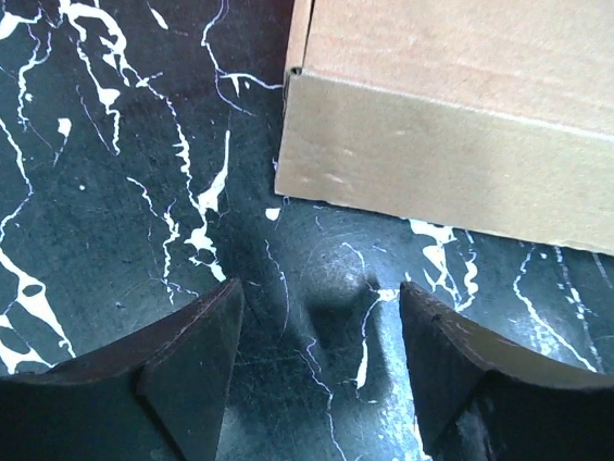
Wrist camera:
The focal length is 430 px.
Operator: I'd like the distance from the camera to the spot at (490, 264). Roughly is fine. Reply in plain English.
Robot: Estimated at 7 inches.
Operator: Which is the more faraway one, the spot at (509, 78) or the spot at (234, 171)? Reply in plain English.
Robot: Probably the spot at (234, 171).
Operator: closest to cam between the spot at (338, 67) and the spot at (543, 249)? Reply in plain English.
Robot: The spot at (338, 67) is nearer the lens.
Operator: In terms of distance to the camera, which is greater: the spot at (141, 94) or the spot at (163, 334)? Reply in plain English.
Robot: The spot at (141, 94) is further.
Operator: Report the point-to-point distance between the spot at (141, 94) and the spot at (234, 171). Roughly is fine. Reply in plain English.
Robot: About 2 inches.
